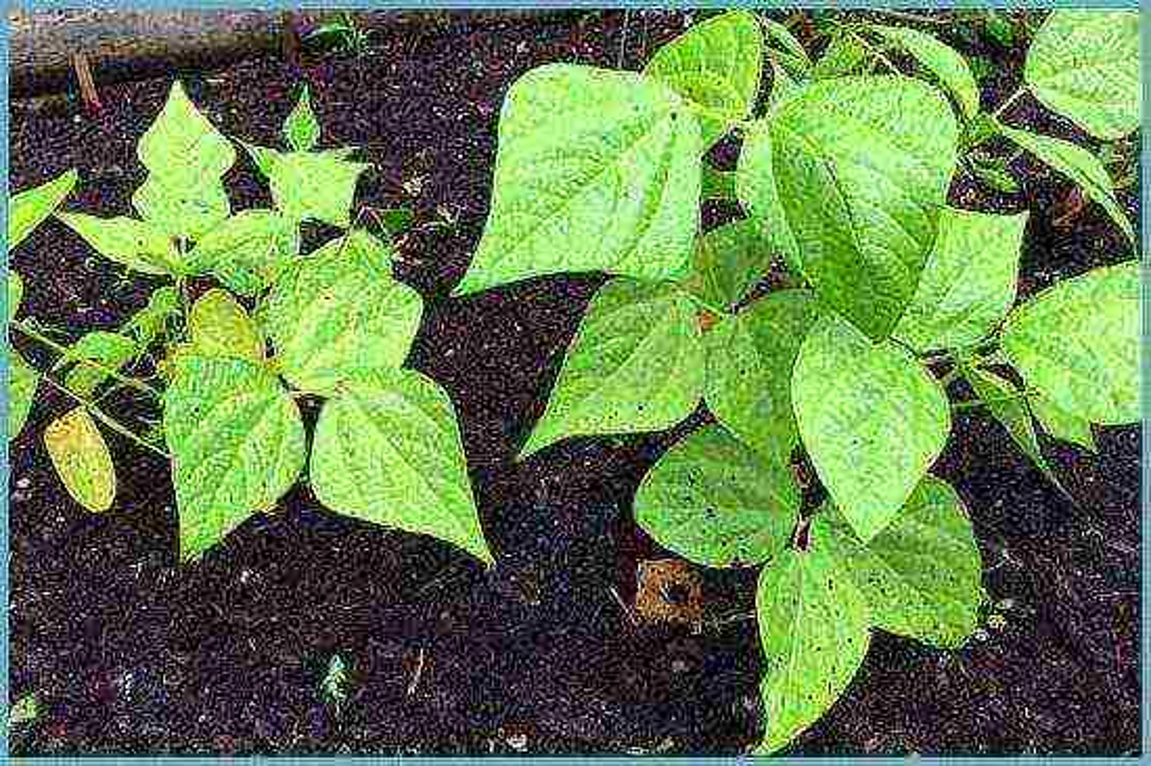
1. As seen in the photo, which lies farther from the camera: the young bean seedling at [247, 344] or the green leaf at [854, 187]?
young bean seedling
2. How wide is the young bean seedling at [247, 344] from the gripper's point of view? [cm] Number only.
24.8
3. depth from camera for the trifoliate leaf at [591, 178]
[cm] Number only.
86.9
